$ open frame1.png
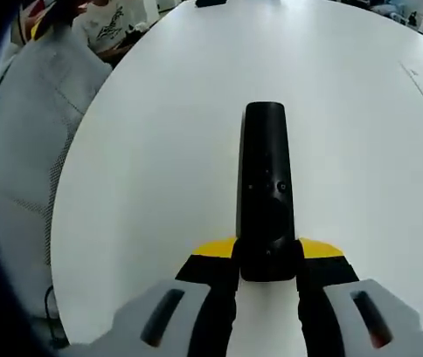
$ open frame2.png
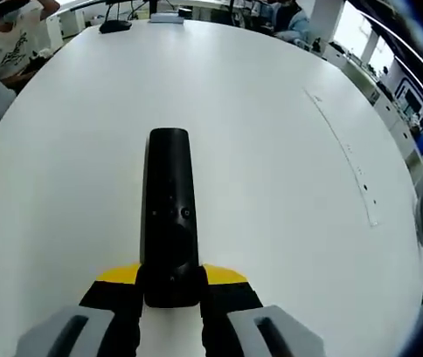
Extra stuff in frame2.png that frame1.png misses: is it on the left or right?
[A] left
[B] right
[B] right
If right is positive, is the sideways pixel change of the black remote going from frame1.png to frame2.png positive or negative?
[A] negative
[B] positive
[A] negative
